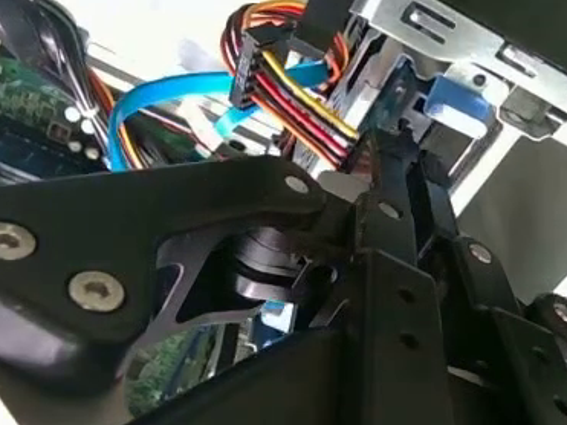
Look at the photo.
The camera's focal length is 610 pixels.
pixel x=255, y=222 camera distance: 10.3 centimetres
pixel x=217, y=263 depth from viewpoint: 10.8 centimetres
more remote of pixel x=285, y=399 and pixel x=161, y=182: pixel x=161, y=182
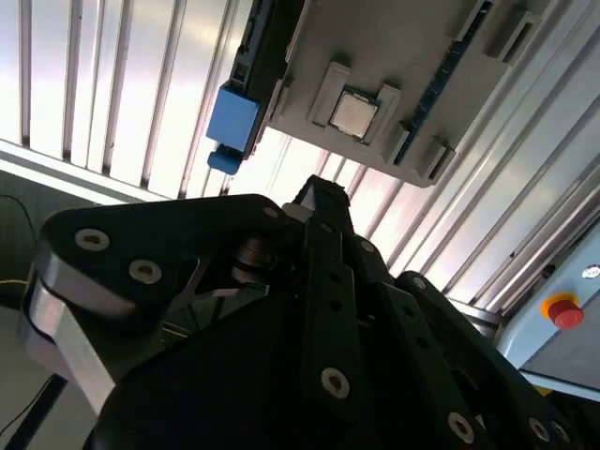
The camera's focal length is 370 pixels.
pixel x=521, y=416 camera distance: 8.0 centimetres
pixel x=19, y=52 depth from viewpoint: 32.3 centimetres
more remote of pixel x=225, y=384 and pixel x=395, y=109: pixel x=395, y=109
